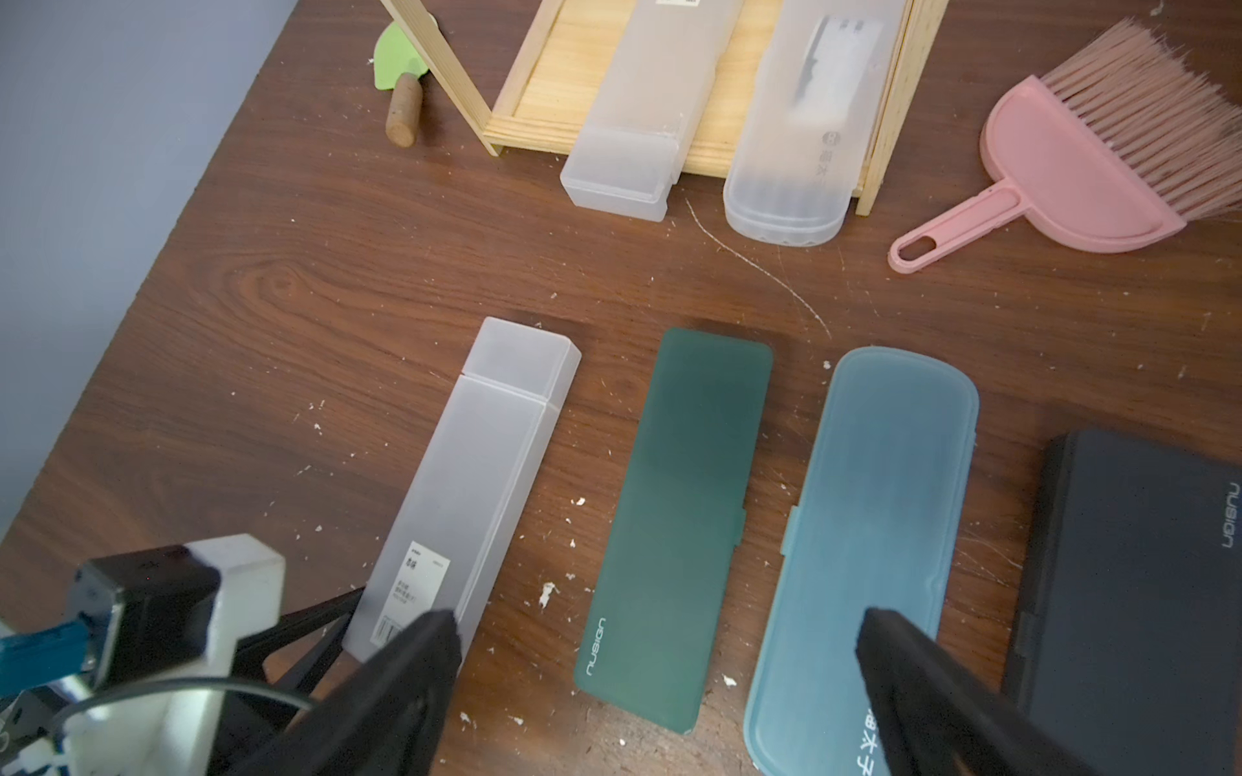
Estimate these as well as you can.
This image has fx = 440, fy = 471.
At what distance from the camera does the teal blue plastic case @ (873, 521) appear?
That's 0.233 m.
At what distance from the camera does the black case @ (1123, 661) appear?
That's 0.190 m.
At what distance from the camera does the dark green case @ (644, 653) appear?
That's 0.233 m.
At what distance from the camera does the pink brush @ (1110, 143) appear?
That's 0.266 m.
